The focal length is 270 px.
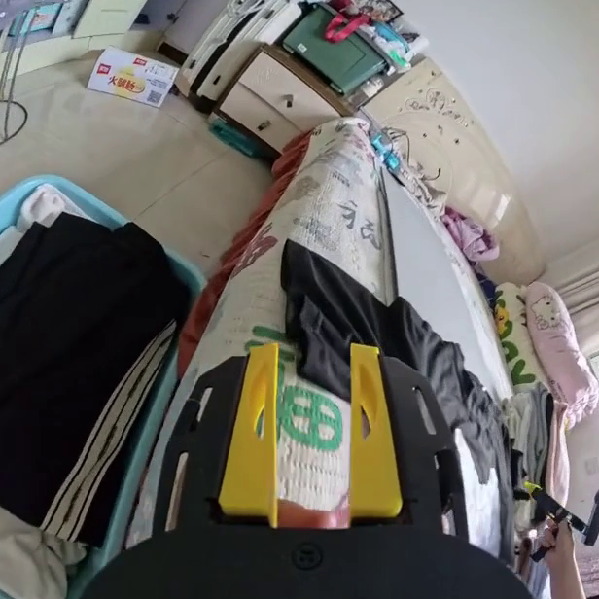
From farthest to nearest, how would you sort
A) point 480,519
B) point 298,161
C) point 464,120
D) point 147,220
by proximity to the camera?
1. point 464,120
2. point 298,161
3. point 147,220
4. point 480,519

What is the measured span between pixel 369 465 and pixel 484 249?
2160 mm

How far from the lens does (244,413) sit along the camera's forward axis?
0.267ft

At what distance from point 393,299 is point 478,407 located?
27.9cm

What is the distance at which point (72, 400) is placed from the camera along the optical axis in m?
0.223

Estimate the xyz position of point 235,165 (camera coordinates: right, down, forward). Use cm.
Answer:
(-31.8, -67.0, 127.5)

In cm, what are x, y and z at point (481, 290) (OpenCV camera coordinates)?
(127.0, -10.3, 166.2)

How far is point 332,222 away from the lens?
0.430 meters

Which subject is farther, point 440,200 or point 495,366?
point 440,200

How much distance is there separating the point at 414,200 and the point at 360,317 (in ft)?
3.884

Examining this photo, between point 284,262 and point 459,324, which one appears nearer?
point 284,262

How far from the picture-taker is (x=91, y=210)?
358 mm

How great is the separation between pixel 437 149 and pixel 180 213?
1650 mm

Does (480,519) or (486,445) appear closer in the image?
(480,519)

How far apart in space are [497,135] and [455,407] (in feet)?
6.835

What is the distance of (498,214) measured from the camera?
1.775m

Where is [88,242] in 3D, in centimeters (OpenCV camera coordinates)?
(-29.2, -8.9, 31.6)

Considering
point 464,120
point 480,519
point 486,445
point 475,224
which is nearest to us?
point 480,519

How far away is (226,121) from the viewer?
4.188 feet

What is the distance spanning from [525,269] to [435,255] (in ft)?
6.512

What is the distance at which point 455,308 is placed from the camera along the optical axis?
2.245 ft

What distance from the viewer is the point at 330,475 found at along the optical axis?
0.530ft

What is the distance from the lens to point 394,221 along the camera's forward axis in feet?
2.088
